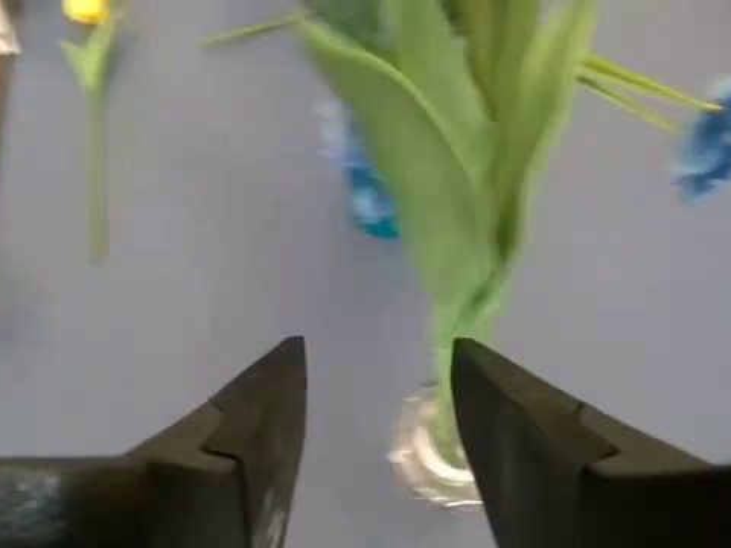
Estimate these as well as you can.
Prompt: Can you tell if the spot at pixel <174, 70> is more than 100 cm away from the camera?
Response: No

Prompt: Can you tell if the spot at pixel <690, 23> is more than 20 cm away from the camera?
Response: Yes

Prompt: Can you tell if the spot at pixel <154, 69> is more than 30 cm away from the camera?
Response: Yes

